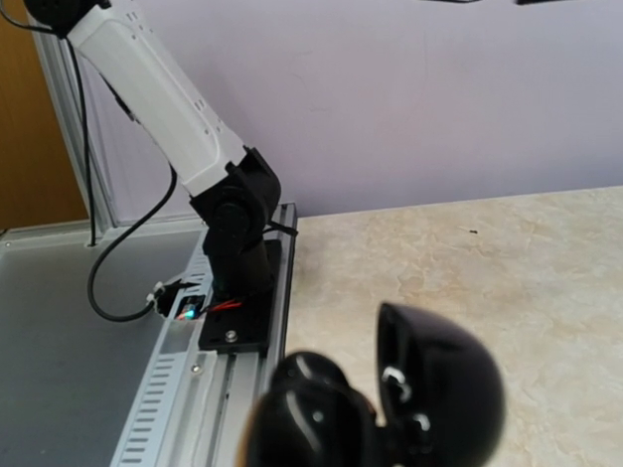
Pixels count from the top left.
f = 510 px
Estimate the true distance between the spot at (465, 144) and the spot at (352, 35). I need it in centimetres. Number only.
22.4
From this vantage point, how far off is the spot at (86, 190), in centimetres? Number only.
70.1
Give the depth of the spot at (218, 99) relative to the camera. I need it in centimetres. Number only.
67.4
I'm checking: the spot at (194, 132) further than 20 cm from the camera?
Yes.
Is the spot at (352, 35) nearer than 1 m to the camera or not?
Yes.
